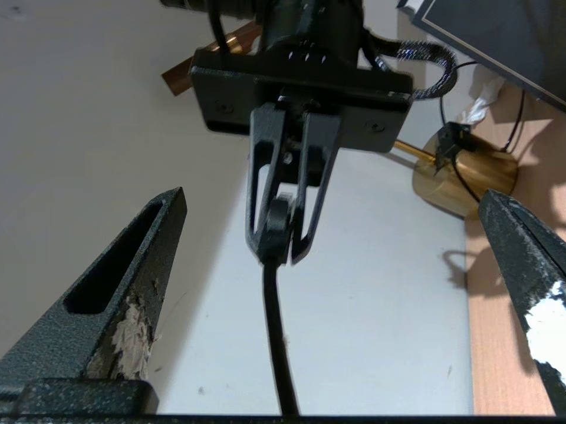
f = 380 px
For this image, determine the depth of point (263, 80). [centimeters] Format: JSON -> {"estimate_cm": 17.5}
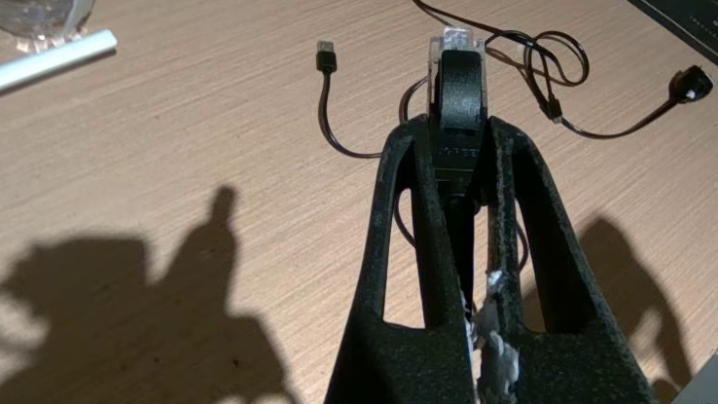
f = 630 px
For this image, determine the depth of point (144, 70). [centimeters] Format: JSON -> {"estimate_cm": 47.8}
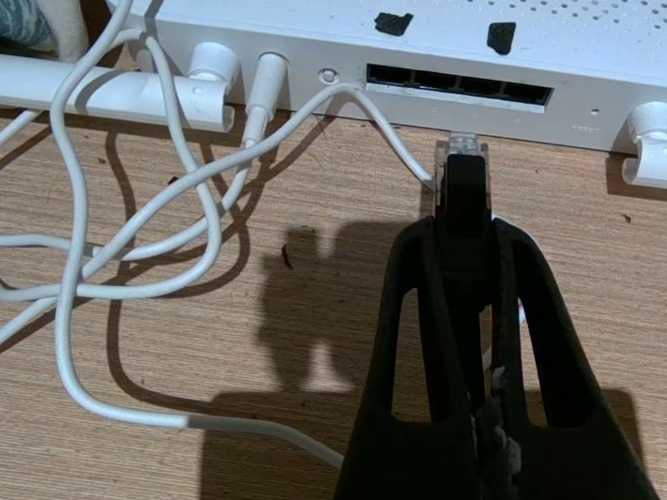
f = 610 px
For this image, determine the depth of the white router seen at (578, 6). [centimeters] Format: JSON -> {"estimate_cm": 16.8}
